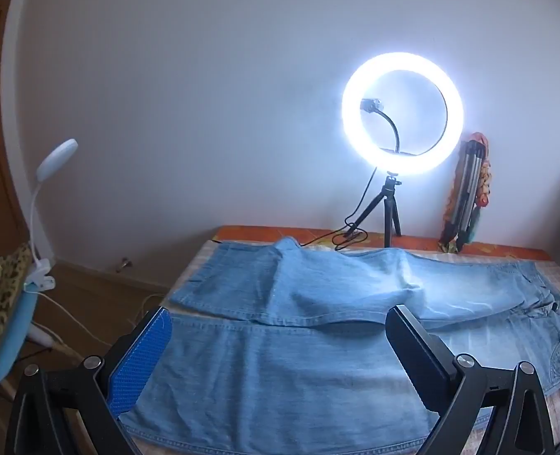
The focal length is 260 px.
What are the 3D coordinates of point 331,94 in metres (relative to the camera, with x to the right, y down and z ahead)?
(0.116, -0.303, 0.515)

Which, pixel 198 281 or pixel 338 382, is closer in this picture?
pixel 338 382

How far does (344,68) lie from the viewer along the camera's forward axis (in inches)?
18.78

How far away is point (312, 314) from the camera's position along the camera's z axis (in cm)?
40.6

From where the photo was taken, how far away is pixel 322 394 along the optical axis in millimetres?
280

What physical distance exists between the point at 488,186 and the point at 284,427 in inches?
25.88

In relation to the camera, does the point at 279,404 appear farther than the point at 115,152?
No

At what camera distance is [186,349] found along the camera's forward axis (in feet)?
1.143

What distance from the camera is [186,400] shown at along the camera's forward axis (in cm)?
27.0

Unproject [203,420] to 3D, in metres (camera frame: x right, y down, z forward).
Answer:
(-0.097, 0.246, 0.247)

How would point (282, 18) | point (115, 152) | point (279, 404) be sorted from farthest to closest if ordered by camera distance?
point (115, 152)
point (282, 18)
point (279, 404)

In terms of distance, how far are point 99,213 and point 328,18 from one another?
1017 millimetres

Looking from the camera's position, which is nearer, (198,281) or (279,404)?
(279,404)

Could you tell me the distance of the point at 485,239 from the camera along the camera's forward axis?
540mm

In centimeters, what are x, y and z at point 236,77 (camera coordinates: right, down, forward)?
(-10.3, -36.0, 53.1)

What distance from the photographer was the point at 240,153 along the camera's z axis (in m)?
0.631

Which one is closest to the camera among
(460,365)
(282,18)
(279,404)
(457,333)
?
(460,365)

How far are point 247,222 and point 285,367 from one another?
47.0cm

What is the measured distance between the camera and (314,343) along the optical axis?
359 millimetres

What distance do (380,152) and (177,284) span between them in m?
0.504

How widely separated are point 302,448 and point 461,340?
1.023 ft

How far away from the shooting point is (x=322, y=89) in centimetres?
51.4

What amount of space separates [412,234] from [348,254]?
0.733 ft
